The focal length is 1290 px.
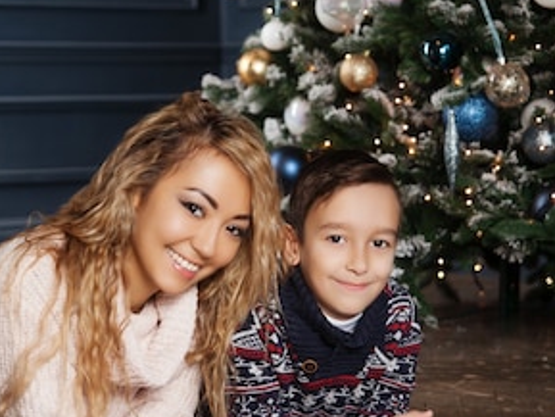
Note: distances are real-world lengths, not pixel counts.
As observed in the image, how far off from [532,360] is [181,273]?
1707 millimetres

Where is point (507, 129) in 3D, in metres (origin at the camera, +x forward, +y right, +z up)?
(3.81, 0.67, 0.23)

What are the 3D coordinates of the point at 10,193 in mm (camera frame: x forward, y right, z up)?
(6076, -1267, 73)

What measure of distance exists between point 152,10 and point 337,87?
9.06ft

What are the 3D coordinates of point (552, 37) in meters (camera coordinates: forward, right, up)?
(3.66, 0.76, 0.48)

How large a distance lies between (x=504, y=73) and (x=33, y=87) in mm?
3130

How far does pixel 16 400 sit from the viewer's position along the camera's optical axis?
2049mm

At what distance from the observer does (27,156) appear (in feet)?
20.0

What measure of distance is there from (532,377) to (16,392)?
1718 mm

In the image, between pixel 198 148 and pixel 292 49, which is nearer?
pixel 198 148

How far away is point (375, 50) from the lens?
384 cm

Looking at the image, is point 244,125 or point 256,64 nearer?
point 244,125

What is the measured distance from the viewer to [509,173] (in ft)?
12.0

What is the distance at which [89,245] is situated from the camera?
6.99ft

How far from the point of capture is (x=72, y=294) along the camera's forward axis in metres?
2.09

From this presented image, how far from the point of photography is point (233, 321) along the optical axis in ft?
7.48

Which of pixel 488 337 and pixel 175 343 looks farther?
pixel 488 337

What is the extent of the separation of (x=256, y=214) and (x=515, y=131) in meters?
1.69

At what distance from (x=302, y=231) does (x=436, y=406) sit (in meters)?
0.86

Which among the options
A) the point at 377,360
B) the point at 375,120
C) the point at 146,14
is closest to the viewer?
the point at 377,360

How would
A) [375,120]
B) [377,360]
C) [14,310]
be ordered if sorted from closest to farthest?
1. [14,310]
2. [377,360]
3. [375,120]

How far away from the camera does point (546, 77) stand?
12.1 ft

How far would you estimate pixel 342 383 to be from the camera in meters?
2.44
